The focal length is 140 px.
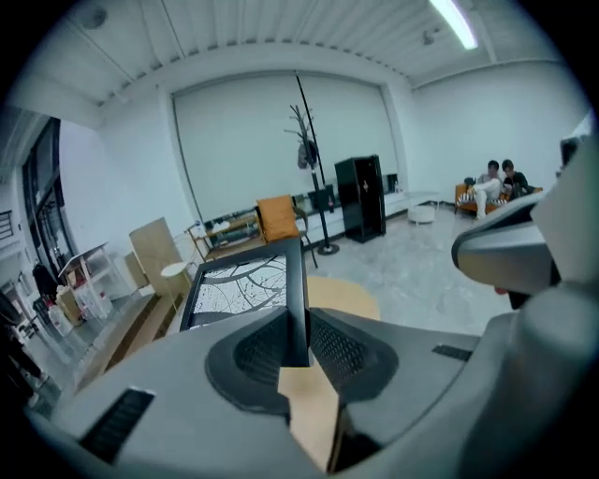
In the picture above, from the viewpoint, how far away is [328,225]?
1.984 meters

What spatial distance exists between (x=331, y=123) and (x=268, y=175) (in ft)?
4.222

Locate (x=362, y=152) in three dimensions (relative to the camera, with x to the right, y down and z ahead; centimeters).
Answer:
(106.8, -148.4, 204.1)

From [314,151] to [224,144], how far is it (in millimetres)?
1128

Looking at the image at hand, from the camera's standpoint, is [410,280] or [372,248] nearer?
[410,280]

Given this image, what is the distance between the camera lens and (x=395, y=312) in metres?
0.791

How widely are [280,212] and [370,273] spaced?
113.6 cm

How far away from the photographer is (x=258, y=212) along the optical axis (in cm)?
175.4

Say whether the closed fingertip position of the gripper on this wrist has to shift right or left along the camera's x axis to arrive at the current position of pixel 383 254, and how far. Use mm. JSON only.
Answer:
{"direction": "right", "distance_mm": 932}

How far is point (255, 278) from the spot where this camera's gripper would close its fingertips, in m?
0.053

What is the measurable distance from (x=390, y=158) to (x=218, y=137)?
2.937 m

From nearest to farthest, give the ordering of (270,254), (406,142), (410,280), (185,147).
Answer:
1. (270,254)
2. (410,280)
3. (185,147)
4. (406,142)

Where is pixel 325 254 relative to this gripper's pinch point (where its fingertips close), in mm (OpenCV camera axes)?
(329, 126, 1690)

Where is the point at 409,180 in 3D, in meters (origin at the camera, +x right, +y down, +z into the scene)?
(2.203, -1.202, 2.285)

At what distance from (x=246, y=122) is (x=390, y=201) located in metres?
2.565

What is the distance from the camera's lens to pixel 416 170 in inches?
90.39

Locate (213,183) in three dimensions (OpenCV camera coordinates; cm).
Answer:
(-106.7, -70.7, 155.4)

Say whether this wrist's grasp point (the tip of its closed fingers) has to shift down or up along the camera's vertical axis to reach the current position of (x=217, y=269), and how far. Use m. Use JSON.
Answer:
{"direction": "up", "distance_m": 0.022}

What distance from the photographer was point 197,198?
1537mm

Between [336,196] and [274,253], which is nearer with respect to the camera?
[274,253]

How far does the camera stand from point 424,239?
1483 millimetres

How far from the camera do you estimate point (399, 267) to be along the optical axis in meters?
1.193

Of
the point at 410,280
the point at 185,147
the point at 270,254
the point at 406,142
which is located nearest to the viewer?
the point at 270,254

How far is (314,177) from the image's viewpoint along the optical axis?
1545mm

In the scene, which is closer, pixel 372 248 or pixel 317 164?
pixel 372 248

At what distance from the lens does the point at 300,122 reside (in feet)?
4.317

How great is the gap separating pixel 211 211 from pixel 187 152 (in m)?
0.829
